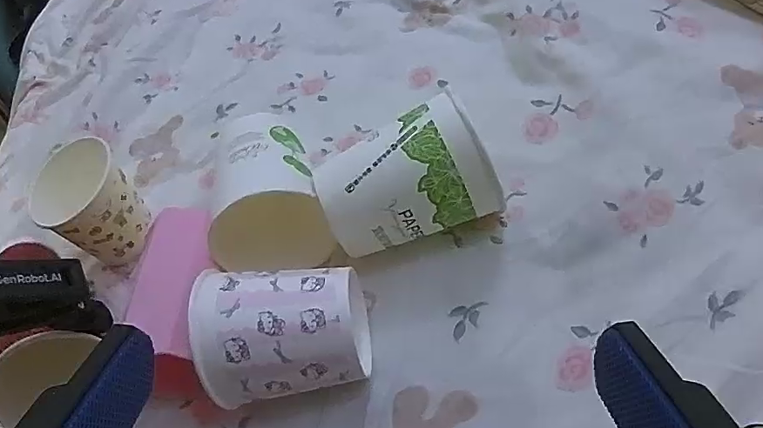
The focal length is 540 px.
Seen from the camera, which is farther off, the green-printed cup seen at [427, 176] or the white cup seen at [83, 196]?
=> The white cup.
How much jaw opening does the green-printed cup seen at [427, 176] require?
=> Approx. 5.5 cm.
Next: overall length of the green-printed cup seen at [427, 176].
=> Approx. 8.2 cm.
